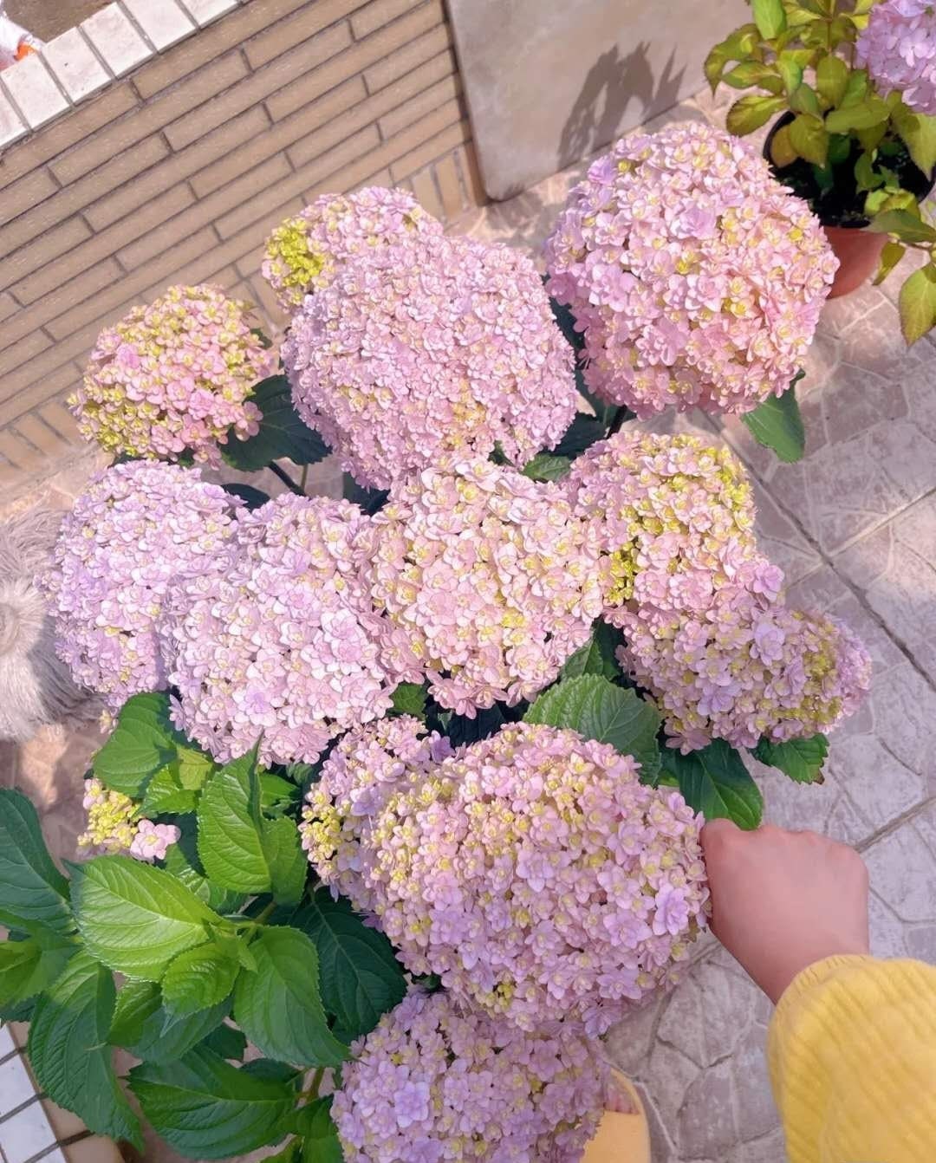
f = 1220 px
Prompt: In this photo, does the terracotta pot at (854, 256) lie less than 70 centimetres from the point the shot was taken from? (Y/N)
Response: N

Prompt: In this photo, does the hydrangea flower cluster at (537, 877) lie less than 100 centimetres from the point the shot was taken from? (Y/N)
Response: Y

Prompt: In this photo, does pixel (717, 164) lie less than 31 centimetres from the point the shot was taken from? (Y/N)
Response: N

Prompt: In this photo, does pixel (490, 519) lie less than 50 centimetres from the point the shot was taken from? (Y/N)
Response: N

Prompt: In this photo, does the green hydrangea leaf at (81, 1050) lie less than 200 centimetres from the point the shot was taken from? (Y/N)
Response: Y

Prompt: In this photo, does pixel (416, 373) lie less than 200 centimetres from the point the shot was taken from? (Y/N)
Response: Y

